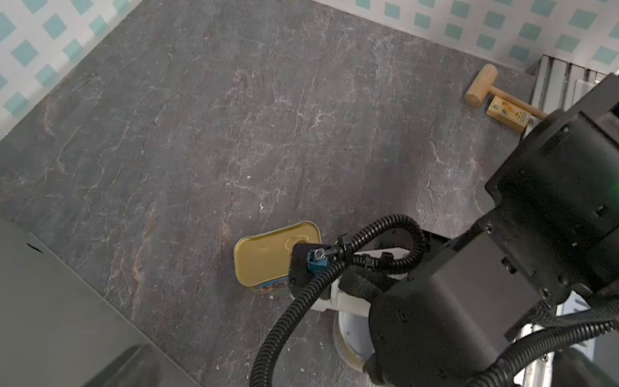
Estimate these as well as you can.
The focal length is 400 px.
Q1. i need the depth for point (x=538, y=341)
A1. 17.4 cm.

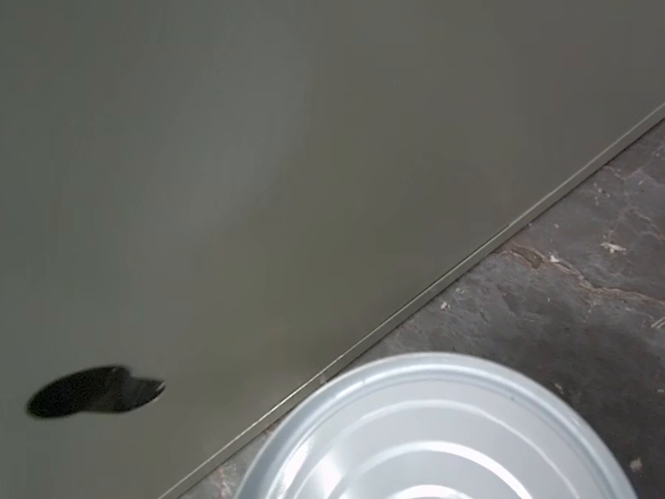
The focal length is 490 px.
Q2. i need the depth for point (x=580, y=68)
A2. 9.9 cm.

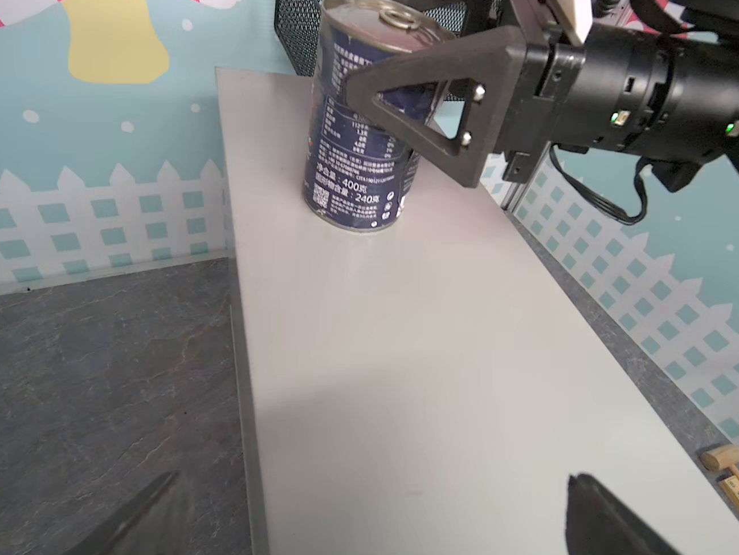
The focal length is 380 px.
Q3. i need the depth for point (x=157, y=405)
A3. 49.5 cm.

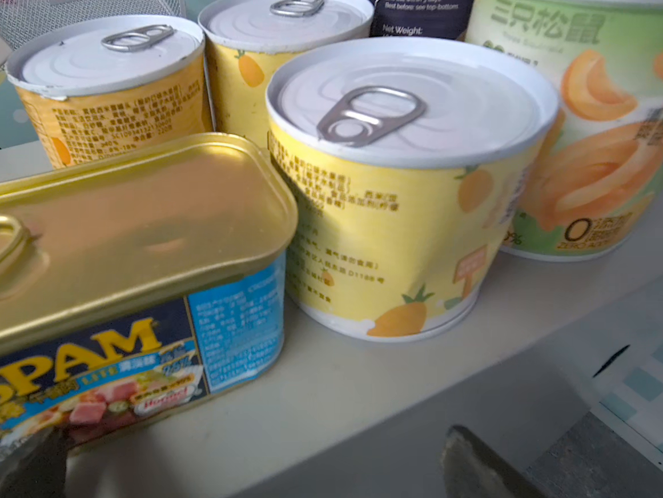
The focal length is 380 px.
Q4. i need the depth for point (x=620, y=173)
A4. 13.5 cm.

